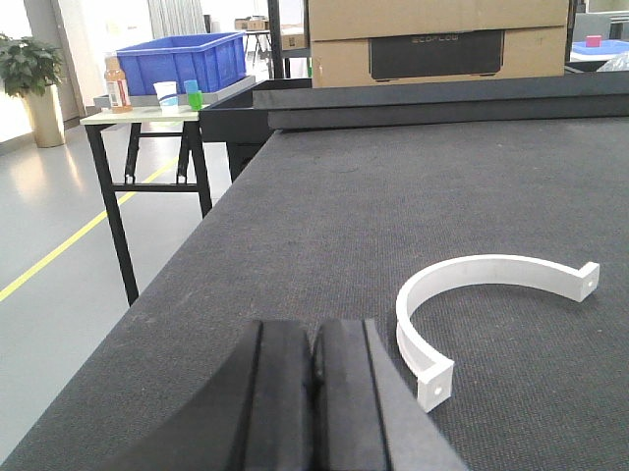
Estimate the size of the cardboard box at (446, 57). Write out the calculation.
Real span ≈ 49.5 cm
Edge pixels: (312, 65), (565, 50)
Apparent span = sqrt((565 - 312)^2 + (65 - 50)^2) = 253 px
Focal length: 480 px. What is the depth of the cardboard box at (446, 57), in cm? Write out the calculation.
Distance from the camera = focal length * real span / apparent span = 480 * 49.5 / 253 = 93.9 cm
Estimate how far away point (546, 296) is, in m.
0.379
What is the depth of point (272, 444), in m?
0.071
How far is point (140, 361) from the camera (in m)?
0.350
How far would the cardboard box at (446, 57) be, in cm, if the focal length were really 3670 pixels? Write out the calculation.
Distance from the camera = focal length * real span / apparent span = 3670 * 49.5 / 253 = 718.0 cm
